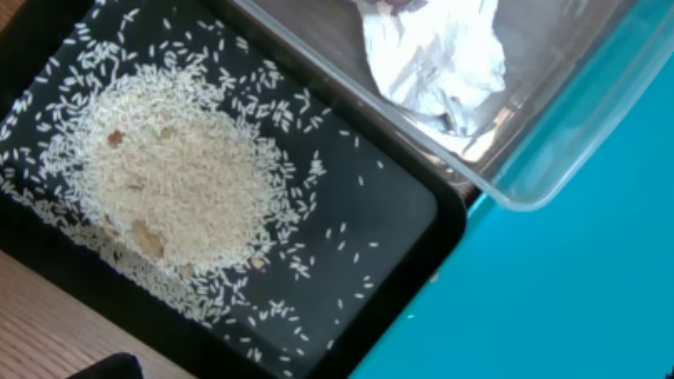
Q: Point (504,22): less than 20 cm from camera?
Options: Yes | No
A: No
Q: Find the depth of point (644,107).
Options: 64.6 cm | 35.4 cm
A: 35.4 cm
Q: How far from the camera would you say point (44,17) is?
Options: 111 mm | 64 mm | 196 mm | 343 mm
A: 343 mm
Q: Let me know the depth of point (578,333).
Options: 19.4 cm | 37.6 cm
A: 37.6 cm
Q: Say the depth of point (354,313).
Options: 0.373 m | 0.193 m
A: 0.373 m
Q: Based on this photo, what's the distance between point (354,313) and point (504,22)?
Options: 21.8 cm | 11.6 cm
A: 21.8 cm
